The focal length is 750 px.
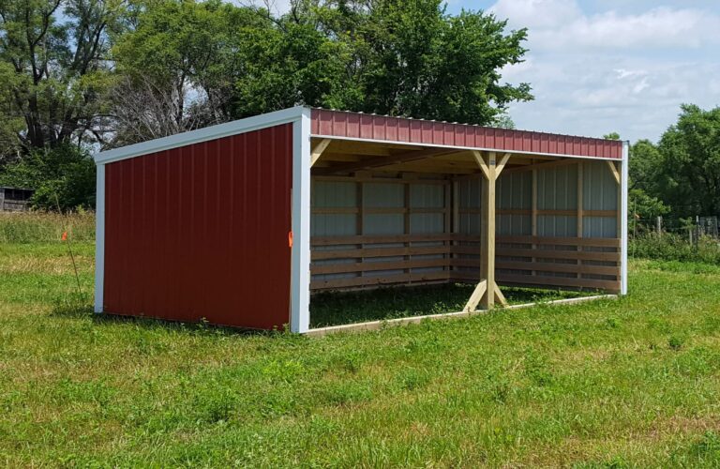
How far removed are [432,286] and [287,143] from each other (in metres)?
6.85

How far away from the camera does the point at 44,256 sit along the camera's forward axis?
63.7ft

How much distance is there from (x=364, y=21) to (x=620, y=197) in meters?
25.2

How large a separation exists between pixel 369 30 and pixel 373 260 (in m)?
22.1

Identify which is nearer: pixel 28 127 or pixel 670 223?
pixel 670 223

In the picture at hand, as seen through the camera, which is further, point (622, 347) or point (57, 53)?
point (57, 53)

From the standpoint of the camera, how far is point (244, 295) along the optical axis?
9.28 meters

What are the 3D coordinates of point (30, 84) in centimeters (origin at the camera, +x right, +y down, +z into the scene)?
(-1621, -736, 3678)

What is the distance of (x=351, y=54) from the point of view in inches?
1318

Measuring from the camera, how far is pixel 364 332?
905 cm

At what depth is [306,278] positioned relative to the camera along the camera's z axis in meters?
8.61

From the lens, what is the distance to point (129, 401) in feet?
19.0

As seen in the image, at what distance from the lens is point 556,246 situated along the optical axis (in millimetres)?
13578

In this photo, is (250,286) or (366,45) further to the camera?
(366,45)

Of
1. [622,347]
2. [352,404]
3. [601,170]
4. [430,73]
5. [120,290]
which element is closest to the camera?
[352,404]

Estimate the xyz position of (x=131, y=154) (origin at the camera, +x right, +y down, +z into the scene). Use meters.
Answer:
(-3.36, -1.18, 11.00)

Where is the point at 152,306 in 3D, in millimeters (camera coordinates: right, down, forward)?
(-2953, 1020, 10633)

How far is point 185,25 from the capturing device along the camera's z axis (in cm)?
3466

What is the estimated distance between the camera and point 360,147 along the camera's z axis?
11.0 metres

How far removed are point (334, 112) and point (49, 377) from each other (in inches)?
167

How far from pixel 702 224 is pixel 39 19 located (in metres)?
32.9

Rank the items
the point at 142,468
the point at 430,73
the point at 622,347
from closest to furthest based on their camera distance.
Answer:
the point at 142,468, the point at 622,347, the point at 430,73

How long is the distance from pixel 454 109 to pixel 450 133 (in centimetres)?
1963
